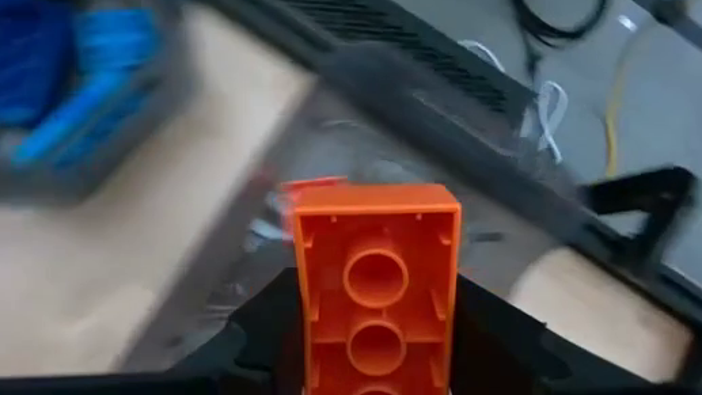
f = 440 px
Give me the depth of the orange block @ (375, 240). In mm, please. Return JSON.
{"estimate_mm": 82}
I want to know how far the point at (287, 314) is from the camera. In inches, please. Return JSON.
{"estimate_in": 3.0}
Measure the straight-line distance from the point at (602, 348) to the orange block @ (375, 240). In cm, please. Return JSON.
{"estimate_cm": 27.2}
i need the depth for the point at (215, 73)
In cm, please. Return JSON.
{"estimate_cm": 26.5}
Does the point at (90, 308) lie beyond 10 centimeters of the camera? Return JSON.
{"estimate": true}
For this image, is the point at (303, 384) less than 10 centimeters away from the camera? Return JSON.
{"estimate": true}
